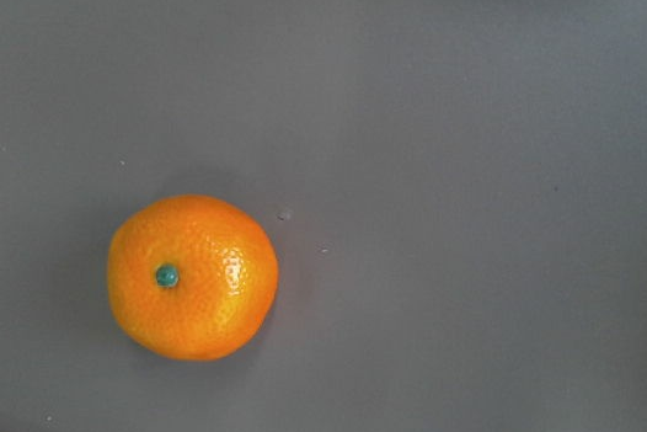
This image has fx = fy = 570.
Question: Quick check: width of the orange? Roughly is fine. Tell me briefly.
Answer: About 70 mm, judging by the image.

